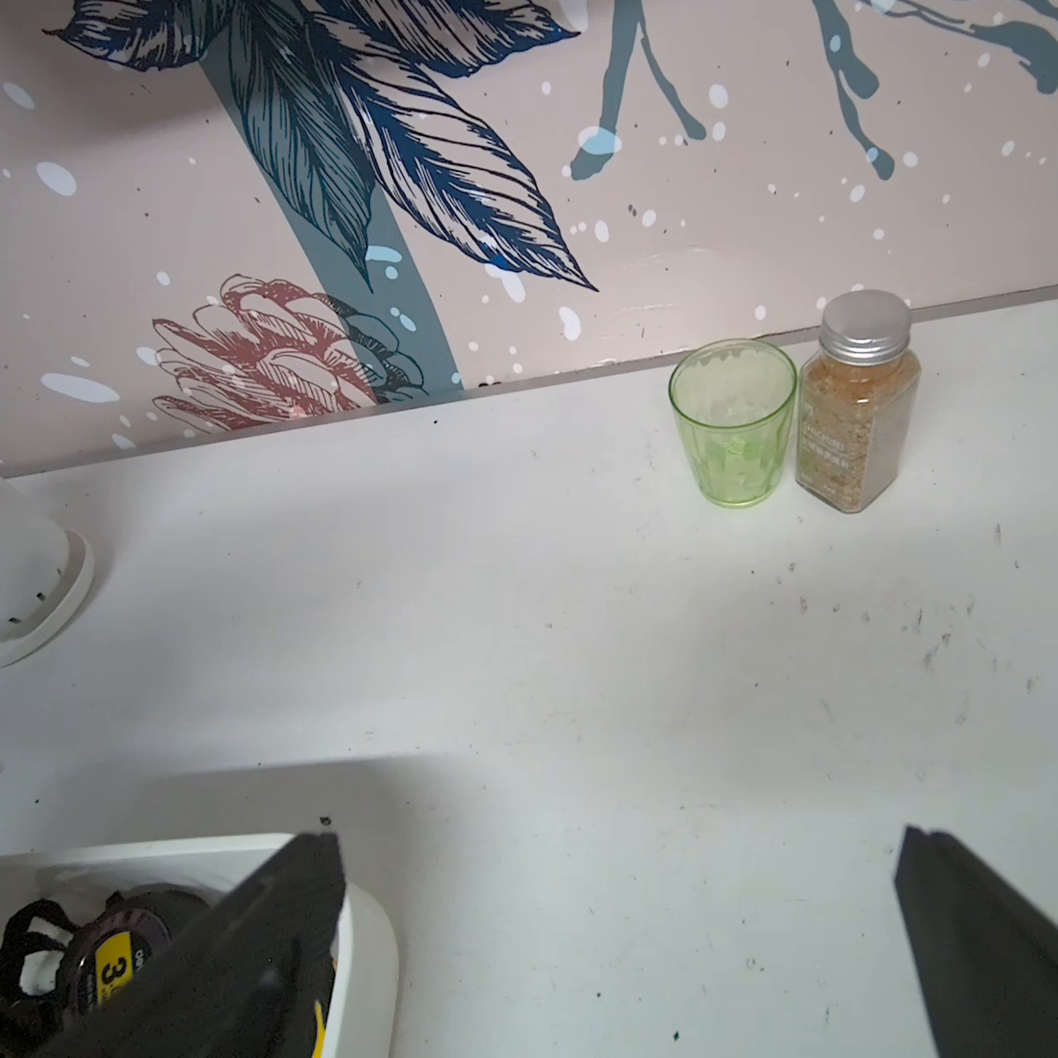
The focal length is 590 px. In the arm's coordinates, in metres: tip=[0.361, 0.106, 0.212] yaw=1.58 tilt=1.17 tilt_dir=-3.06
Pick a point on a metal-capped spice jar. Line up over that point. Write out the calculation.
Metal-capped spice jar: at (863, 368)
Where the gripper would land: (702, 986)
Offset right in the picture ≈ 0.108 m
Offset up in the picture ≈ 0.229 m
Picture right, in the arm's axes = (cos(yaw), sin(yaw)) = (cos(1.58), sin(1.58)) = (-0.009, 1.000)
Picture up, in the arm's axes = (-sin(yaw), cos(yaw)) = (-1.000, -0.009)
Move = offset right × picture right + offset up × picture up = 0.108 × (-0.009, 1.000) + 0.229 × (-1.000, -0.009) = (-0.230, 0.106) m
Goal = tip + move = (0.361, 0.106) + (-0.230, 0.106) = (0.131, 0.212) m
Distance to move = √((-0.230)² + 0.106²) = 0.253 m
Lined up before moving (within 0.02 m)? 0.253 ≥ 0.02, so no
